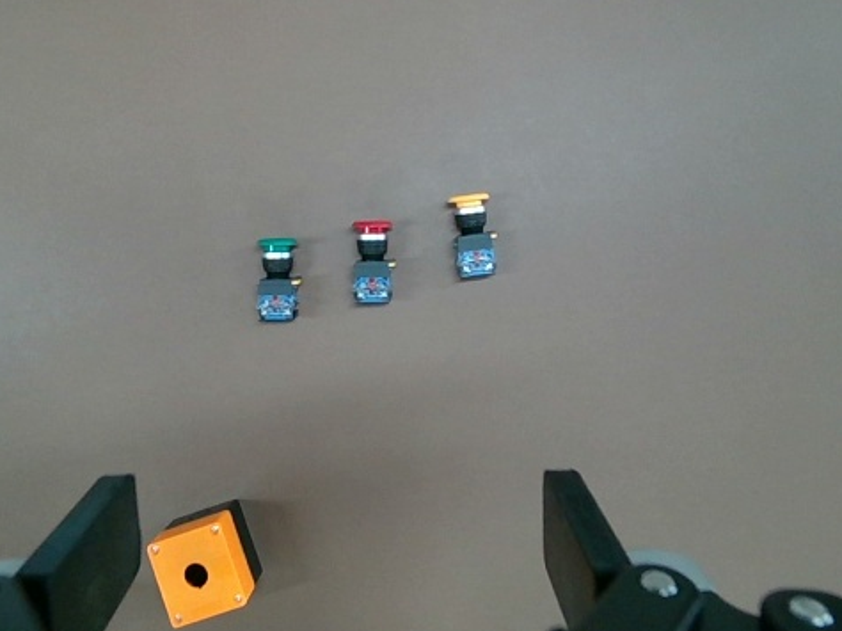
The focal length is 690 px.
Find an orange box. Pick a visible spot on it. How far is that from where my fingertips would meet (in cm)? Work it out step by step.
Where the fingertips would meet: pixel (340, 484), depth ≈ 16.4 cm
Orange box: pixel (203, 562), depth ≈ 61.1 cm
Ahead = object depth - fingertip depth = 61.1 - 16.4 = 44.7 cm
Right of the fingertips ≈ -15.2 cm
Down from the fingertips ≈ 23.4 cm
Distance = √(ahead² + right² + down²) = √(44.7² + (-15.2)² + 23.4²) = 52.7 cm
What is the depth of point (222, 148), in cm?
68.8
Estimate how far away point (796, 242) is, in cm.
65.1
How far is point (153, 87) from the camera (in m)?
0.694
